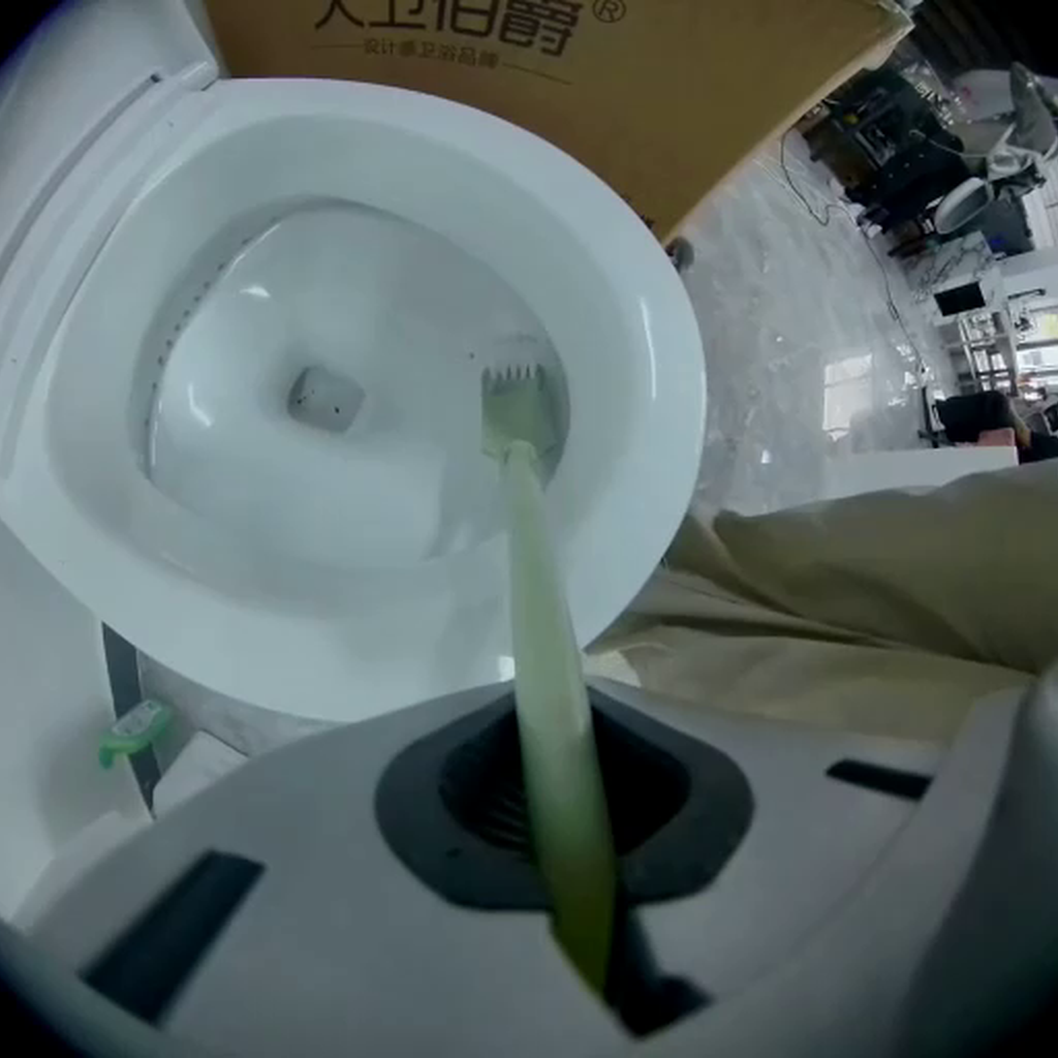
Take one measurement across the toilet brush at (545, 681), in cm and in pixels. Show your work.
Physical size: about 2.0 cm
Opposite edges: (514, 686), (582, 677)
Size in pixels = sqrt((582 - 514)^2 + (686 - 677)^2) = 69 px
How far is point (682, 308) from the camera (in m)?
0.129
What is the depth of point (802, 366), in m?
0.704
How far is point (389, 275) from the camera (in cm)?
21.6
